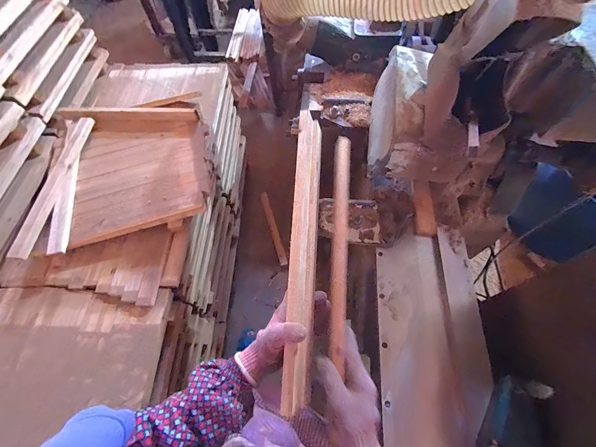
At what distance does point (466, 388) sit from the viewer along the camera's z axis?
519mm

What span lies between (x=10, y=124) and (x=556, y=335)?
4.833 feet

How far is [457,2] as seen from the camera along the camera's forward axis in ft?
1.788

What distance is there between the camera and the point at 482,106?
0.524 metres

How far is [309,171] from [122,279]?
63.3cm

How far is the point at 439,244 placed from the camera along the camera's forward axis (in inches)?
25.80

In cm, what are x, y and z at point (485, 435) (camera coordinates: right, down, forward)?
(32.1, 36.2, 47.2)

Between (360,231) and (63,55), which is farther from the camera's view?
(63,55)

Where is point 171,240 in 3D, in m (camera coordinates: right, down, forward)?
(-0.376, 0.051, 0.818)

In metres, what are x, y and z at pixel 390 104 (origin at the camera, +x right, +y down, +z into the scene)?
(0.219, -0.284, 0.658)

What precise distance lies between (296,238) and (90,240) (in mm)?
680

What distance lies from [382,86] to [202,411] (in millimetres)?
806

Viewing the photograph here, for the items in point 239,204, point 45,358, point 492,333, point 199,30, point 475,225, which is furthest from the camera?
point 199,30

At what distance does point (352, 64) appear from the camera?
955 millimetres

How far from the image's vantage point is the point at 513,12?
39.2 cm

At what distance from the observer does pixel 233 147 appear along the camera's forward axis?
1.404 metres

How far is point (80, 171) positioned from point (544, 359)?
1.276 metres

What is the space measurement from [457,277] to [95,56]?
5.195ft

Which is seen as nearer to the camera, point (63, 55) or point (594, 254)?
point (594, 254)

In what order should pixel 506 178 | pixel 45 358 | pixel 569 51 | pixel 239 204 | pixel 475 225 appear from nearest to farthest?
pixel 569 51 < pixel 45 358 < pixel 506 178 < pixel 475 225 < pixel 239 204

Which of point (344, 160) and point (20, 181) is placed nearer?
point (344, 160)

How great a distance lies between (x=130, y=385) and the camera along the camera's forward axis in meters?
0.674

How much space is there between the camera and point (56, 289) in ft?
2.581
